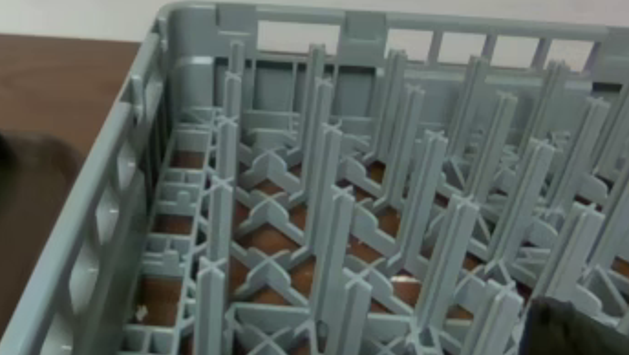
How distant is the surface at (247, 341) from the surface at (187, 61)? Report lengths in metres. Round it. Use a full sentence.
Going straight from the surface at (187, 61) to the surface at (247, 341) covers 0.22 m.
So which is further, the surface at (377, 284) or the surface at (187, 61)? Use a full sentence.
In this photo, of the surface at (377, 284) and the surface at (187, 61), the more distant one is the surface at (187, 61).
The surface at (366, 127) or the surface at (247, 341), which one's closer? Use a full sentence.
Looking at the surface at (247, 341) and the surface at (366, 127), the camera sits closer to the surface at (247, 341).
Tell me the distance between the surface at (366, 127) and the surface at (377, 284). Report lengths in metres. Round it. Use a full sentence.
The vector from the surface at (366, 127) to the surface at (377, 284) has a length of 0.15 m.
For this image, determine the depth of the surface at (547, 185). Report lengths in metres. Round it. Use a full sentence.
The camera sees the surface at (547, 185) at a depth of 0.41 m.
